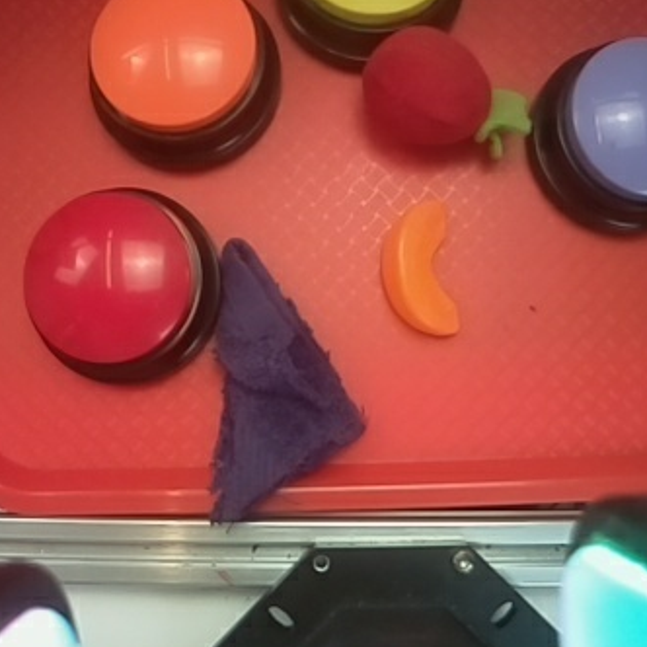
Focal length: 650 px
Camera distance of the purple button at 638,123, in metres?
Roughly 0.260 metres

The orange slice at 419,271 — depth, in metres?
Roughly 0.274 metres

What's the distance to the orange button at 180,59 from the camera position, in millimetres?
Roughly 259 millimetres

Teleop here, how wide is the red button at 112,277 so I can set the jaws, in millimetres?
Roughly 78 millimetres

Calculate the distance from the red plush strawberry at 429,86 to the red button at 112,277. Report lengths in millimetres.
Roughly 147 millimetres

